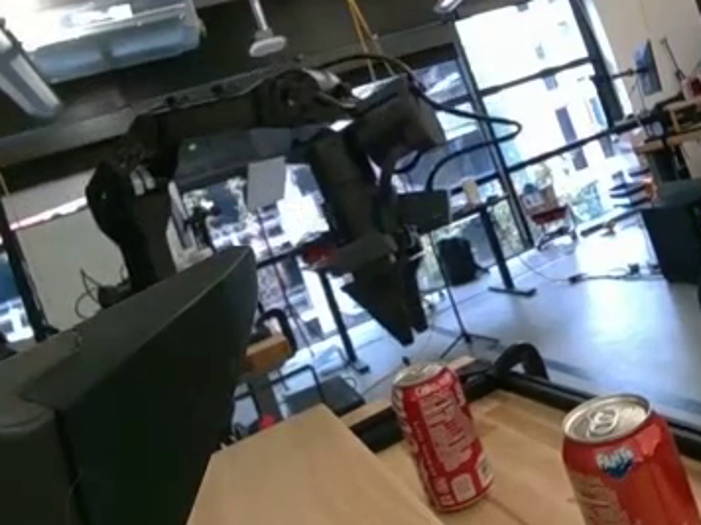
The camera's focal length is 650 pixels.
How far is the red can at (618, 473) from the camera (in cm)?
37.7
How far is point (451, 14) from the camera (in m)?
5.084
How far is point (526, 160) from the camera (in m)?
4.978
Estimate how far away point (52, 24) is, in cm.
374.3
